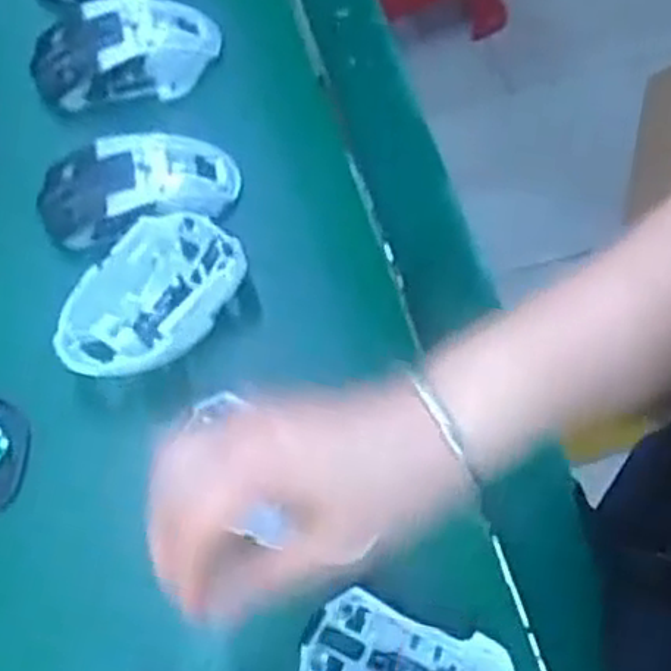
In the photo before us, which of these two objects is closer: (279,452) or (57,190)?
(279,452)

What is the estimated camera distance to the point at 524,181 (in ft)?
5.868

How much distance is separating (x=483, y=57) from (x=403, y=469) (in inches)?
57.37

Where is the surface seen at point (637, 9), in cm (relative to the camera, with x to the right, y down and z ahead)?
(49.4, -52.3, 173.8)

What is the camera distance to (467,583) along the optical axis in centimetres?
54.4

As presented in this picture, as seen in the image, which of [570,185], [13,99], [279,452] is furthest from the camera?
[570,185]

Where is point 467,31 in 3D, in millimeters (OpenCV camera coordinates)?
(210, -472, 1688)

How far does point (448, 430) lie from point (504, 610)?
216 mm

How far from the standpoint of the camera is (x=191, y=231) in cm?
60.6

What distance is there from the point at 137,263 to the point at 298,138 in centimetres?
15.0

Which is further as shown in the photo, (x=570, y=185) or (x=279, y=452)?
(x=570, y=185)

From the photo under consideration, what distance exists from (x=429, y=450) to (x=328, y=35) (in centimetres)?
42.3

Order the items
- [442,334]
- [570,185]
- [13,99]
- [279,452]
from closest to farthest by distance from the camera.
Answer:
[279,452]
[442,334]
[13,99]
[570,185]

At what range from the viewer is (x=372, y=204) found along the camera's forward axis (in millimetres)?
637

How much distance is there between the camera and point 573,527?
532 mm

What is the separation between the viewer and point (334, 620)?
0.490 m

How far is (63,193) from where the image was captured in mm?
624

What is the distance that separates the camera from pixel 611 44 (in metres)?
1.725

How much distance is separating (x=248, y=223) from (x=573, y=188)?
127.6 centimetres

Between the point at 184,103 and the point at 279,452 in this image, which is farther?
the point at 184,103

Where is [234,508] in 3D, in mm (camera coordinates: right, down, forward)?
(-35, 60, 350)

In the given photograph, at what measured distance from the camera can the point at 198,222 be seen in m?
0.604

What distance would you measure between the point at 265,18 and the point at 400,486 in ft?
1.504
